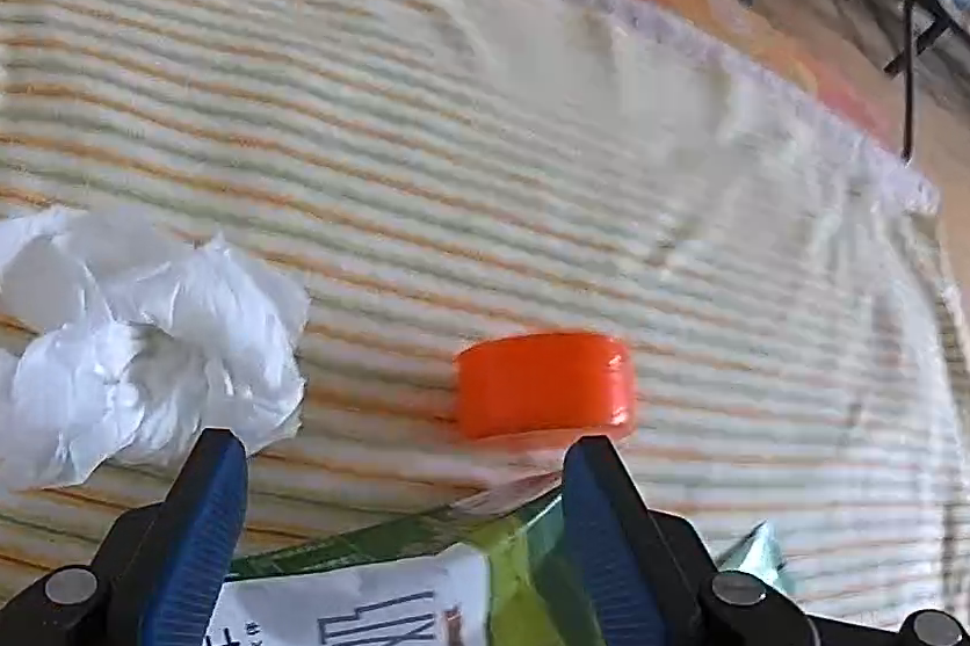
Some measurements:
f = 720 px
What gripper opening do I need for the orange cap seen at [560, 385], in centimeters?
2.6 cm

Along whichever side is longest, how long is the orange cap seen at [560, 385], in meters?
0.043 m

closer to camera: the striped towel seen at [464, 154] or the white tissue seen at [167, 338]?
the white tissue

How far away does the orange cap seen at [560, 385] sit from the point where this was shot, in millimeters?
160 mm

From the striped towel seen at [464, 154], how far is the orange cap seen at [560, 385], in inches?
4.1 in

